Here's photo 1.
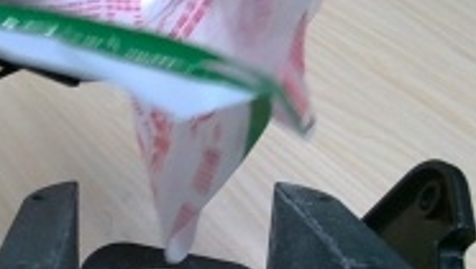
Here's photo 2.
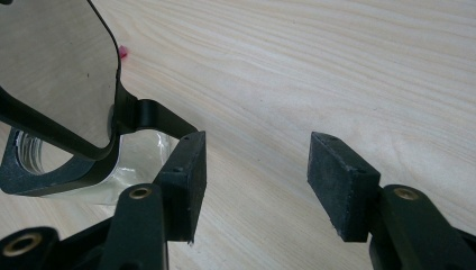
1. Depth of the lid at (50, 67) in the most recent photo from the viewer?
Close to 8.2 cm.
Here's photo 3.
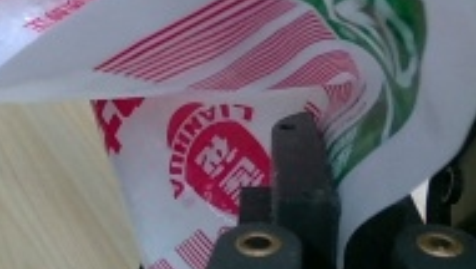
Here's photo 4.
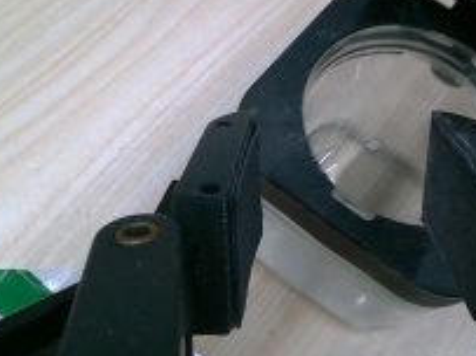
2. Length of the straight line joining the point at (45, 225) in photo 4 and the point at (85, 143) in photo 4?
It's about 3.5 cm.
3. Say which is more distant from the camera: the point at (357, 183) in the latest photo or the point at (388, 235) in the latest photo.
The point at (357, 183) in the latest photo is further away.
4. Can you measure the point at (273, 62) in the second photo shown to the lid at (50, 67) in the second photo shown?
About 17.6 cm, straight-line.
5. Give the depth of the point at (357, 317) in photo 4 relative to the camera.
Roughly 18.3 cm.
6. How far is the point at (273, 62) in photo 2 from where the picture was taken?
The point at (273, 62) in photo 2 sits about 22.3 cm away.
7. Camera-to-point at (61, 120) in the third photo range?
32.5 cm.
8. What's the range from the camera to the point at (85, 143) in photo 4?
I'd estimate 21.0 cm.
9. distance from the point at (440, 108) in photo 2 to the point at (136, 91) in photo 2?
approx 26.5 cm
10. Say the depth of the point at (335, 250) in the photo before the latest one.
About 8.0 cm from the camera.
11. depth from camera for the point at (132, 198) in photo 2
6.6 cm, roughly.
